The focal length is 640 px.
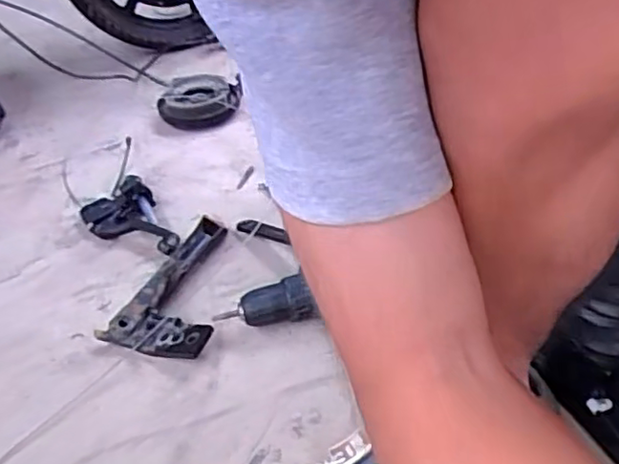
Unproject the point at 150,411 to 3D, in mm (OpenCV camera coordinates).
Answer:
(-141, 159, 574)

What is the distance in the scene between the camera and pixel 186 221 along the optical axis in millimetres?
795

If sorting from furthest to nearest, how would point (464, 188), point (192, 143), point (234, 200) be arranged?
point (192, 143) → point (234, 200) → point (464, 188)

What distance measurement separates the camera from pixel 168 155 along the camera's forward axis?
93.3 centimetres

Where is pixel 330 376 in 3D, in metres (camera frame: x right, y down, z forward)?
(0.019, 0.129, 0.570)

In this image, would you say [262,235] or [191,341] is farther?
[262,235]

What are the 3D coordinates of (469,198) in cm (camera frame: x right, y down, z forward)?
(5.8, -1.2, 22.9)

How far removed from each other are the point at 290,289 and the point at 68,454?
0.238m

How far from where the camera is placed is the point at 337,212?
22.2 cm

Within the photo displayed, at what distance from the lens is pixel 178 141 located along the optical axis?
0.962m

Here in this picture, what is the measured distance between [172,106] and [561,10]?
2.868ft

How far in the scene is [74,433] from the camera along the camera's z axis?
564 mm

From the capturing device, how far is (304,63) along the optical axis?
21.4cm

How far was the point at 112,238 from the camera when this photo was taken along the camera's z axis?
787mm

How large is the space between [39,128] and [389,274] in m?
0.952

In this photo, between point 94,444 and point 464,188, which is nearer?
point 464,188

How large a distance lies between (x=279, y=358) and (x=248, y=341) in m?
0.043

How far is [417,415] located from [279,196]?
0.316ft

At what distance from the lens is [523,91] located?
18.6 cm

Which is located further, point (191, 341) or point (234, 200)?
point (234, 200)

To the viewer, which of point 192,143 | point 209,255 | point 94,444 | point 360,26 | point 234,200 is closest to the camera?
point 360,26

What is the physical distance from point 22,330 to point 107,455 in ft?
0.630

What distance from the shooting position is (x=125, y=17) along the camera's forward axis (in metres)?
1.167
